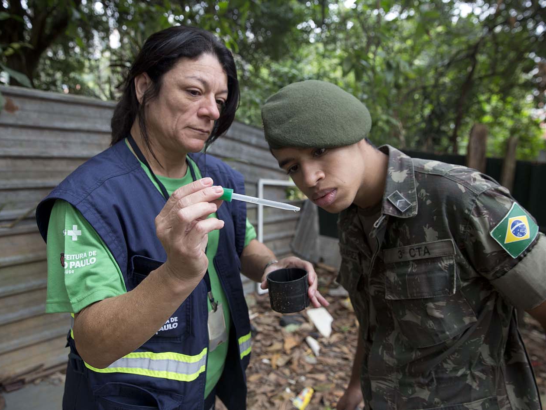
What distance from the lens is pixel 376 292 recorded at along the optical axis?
168cm

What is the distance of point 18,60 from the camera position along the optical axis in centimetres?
504

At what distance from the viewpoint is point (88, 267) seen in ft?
3.75

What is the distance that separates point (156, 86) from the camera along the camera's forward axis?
61.2 inches

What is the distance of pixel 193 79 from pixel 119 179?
0.52 metres

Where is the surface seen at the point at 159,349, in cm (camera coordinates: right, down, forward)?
(-42, 53, 137)

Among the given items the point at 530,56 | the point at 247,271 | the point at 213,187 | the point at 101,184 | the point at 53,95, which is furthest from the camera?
the point at 530,56

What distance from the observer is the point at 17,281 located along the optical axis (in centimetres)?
296

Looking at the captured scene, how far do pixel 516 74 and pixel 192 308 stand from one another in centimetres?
715

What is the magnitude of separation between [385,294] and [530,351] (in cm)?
302

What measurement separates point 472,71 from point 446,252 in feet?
17.1

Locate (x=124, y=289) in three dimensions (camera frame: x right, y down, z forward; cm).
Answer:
(-49, 28, 123)

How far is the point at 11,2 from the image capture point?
16.1ft

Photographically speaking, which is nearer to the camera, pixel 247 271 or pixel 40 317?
pixel 247 271

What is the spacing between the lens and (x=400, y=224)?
152 centimetres

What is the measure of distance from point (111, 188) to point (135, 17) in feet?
10.6

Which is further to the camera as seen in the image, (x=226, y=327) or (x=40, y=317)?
(x=40, y=317)

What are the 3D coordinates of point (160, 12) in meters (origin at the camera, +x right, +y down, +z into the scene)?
(-1.09, -1.87, 3.61)

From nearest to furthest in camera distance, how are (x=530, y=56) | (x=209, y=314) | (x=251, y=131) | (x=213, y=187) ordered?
(x=213, y=187), (x=209, y=314), (x=251, y=131), (x=530, y=56)

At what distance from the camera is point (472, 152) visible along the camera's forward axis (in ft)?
12.4

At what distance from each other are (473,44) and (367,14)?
5.99 feet

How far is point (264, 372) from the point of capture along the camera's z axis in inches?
132

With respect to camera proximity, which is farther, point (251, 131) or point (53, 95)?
point (251, 131)
